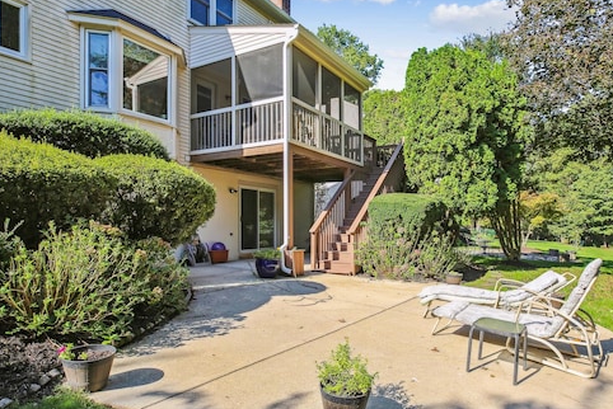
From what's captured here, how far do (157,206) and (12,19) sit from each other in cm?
554

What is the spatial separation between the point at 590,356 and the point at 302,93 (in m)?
11.6

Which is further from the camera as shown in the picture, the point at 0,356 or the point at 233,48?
the point at 233,48

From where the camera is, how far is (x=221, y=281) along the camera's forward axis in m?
8.34

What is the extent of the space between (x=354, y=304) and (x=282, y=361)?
2.70 m

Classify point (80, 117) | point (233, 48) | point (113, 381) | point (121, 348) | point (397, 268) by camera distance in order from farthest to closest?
point (233, 48) > point (397, 268) > point (80, 117) > point (121, 348) > point (113, 381)

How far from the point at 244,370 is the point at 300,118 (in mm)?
7603

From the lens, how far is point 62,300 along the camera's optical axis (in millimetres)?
4092

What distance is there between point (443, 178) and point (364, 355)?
6589 millimetres

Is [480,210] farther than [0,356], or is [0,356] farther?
[480,210]

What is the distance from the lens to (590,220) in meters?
29.4

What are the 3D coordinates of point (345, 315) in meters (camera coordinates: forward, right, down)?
(5.60, 0.58, 1.62)

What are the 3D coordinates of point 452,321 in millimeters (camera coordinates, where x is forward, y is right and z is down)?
(4971, 1930, 1555)

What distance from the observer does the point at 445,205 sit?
942 centimetres

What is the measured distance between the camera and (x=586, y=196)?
1160 inches

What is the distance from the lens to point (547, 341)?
3.59 m

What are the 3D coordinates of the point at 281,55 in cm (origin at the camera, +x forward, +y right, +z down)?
(1014, -60, -380)

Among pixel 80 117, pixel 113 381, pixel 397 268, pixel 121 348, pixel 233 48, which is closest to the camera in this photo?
pixel 113 381

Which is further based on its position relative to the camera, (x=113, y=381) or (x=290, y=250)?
(x=290, y=250)

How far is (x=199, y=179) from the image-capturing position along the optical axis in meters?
6.42

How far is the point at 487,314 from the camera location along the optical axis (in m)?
4.13

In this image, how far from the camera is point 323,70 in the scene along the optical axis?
1208 cm

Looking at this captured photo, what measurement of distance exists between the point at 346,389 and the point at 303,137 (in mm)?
8301
